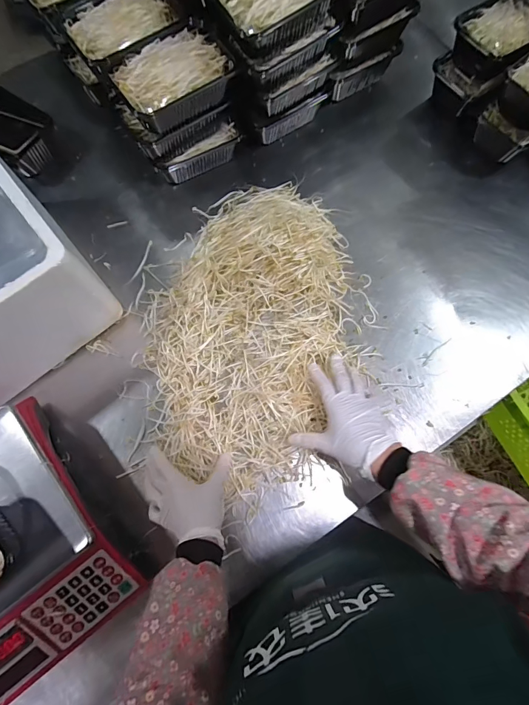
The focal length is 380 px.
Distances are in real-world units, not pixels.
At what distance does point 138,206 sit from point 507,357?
71.6 cm

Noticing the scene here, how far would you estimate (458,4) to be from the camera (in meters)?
1.03

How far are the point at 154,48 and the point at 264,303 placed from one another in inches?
16.24

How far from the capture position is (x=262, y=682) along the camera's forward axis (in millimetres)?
340

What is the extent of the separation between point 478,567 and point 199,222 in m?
0.65

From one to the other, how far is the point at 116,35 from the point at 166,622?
802 millimetres

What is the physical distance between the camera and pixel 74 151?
29.73 inches

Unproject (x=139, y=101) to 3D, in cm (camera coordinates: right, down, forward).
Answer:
(-18.4, -37.0, 55.2)

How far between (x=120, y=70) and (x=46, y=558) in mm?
671

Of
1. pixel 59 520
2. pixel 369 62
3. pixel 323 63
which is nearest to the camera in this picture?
pixel 59 520

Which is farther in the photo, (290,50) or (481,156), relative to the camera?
(481,156)

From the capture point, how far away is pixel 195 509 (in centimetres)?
49.0

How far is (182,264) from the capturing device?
649 millimetres

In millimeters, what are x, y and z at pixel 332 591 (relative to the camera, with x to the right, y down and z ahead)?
(68, 239, 375)

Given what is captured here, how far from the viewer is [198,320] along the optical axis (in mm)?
621

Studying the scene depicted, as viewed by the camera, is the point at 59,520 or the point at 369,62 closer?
the point at 59,520

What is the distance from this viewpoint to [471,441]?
1.04 metres

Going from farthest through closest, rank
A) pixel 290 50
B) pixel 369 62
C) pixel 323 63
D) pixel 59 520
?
pixel 369 62 → pixel 323 63 → pixel 290 50 → pixel 59 520

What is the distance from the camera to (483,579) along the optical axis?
366 mm

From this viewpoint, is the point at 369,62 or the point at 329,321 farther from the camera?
the point at 369,62

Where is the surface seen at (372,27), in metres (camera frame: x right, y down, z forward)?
(0.193, -0.580, 0.670)

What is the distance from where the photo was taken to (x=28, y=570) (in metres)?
0.44

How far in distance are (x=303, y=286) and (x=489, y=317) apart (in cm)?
33.0
